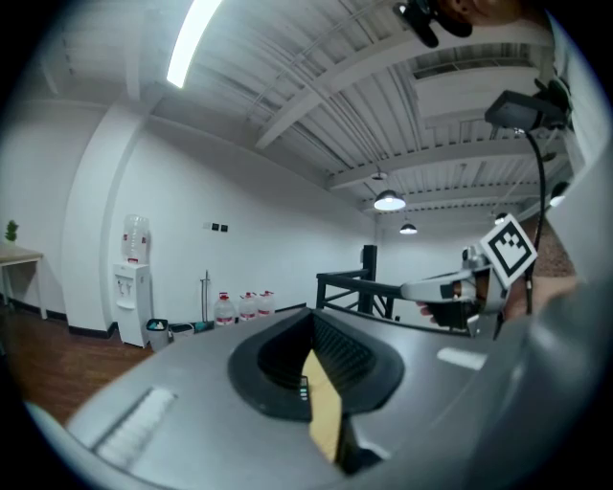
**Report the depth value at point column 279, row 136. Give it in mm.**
1926mm

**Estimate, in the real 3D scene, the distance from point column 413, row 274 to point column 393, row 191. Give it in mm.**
3741mm

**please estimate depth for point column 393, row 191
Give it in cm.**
182.7cm

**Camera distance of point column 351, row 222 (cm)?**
380.8cm

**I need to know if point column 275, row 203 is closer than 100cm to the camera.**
no

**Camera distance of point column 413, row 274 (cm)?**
409.5cm

